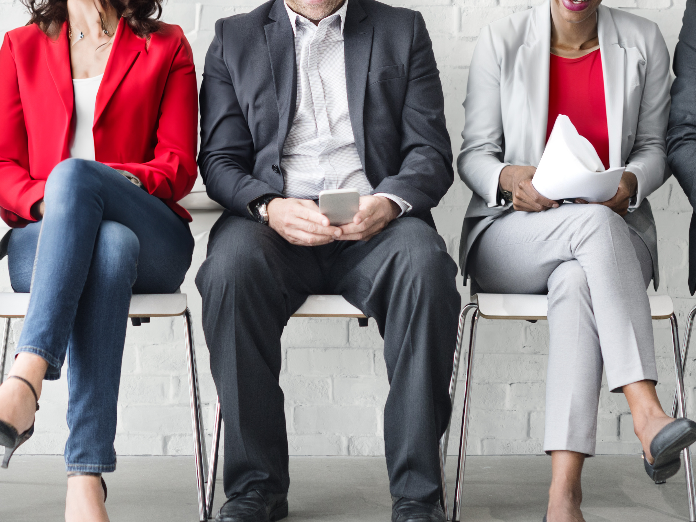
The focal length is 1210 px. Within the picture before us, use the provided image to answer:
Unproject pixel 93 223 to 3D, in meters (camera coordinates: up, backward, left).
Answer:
(0.07, -2.33, 0.50)

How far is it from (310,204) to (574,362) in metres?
0.63

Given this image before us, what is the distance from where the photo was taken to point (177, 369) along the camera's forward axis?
3.28 meters

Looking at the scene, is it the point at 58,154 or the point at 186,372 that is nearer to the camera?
the point at 58,154

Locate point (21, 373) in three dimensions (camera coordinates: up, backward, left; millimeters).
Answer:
(-211, -2212, 605)

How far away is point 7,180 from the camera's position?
2637mm

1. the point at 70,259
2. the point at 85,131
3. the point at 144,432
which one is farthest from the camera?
the point at 144,432

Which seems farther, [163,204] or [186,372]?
[186,372]

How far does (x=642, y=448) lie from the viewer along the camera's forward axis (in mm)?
3005

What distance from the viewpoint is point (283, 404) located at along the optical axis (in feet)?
8.95

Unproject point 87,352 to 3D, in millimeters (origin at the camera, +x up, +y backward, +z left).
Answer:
(-180, -2352, 510)

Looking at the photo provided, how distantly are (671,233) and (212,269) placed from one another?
146cm

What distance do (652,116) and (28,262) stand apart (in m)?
1.49

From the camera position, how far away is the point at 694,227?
3034 mm

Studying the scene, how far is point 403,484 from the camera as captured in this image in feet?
8.34

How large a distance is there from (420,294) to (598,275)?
1.18ft

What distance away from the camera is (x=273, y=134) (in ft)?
9.11

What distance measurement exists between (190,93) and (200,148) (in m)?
0.14

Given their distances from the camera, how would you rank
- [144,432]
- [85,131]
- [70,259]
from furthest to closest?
[144,432], [85,131], [70,259]

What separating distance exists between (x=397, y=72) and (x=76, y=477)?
117cm

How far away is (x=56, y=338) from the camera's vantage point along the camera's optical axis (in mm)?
2264

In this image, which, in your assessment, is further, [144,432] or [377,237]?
[144,432]

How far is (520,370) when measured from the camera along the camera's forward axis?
3.39 meters
